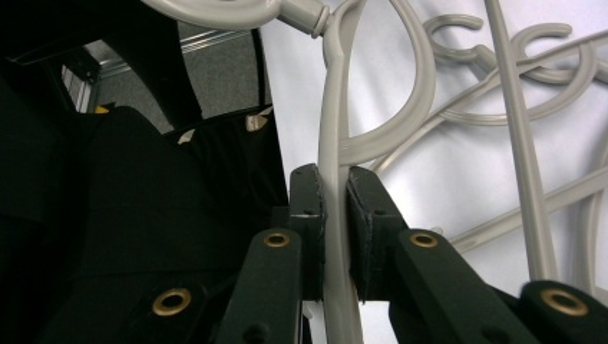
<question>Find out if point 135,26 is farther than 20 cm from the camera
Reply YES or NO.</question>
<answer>YES</answer>
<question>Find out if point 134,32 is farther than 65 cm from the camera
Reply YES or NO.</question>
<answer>NO</answer>
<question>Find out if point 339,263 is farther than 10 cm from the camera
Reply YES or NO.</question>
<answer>NO</answer>
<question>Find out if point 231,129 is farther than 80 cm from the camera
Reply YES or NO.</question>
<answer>NO</answer>
